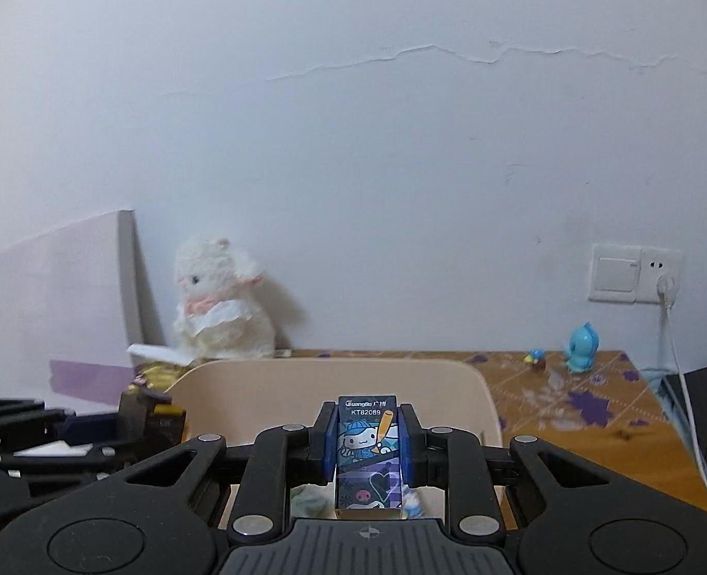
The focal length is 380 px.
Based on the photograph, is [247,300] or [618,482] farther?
[247,300]

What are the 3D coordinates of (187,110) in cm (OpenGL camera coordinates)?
(-28.1, 30.7, -56.6)

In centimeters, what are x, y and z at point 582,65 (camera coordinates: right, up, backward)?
(32.1, 33.0, -41.4)

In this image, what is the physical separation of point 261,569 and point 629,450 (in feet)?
1.490

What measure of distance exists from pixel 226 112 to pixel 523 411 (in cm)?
61.8

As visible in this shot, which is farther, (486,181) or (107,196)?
(107,196)

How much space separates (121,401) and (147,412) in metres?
0.030

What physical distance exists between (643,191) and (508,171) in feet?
0.731

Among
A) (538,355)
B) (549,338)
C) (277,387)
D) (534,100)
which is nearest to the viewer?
(277,387)

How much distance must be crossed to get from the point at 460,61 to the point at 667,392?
1.985 ft

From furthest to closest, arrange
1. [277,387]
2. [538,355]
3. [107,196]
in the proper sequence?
[107,196], [538,355], [277,387]

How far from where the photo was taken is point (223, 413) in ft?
1.330

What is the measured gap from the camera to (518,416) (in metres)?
0.426

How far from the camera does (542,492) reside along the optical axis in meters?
0.060

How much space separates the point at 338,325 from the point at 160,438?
0.452 metres

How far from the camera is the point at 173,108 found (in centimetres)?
57.0

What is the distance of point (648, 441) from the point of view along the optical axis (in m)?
0.330

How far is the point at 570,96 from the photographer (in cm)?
43.7

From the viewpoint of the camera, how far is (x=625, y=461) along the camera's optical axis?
314 mm

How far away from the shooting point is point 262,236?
2.009 feet

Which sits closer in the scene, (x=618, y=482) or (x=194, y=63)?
(x=618, y=482)

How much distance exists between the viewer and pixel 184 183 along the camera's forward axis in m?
0.612

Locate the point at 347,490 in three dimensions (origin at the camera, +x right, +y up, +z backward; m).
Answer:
(-0.002, -0.057, -0.099)
